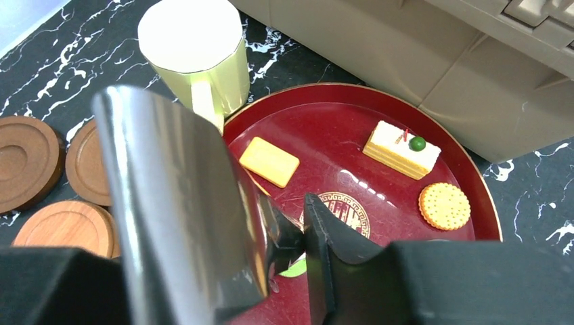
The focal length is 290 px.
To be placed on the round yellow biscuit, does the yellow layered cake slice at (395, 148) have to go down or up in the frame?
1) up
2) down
2
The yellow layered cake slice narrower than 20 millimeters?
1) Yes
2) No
2
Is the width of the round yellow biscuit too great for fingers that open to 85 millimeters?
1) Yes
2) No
2
